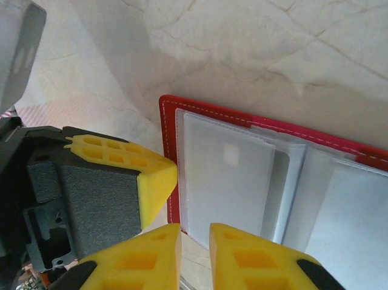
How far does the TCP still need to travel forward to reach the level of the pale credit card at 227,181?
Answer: Approx. 3.8 centimeters.
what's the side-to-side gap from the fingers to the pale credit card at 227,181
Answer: Probably 1.8 centimeters to the right.
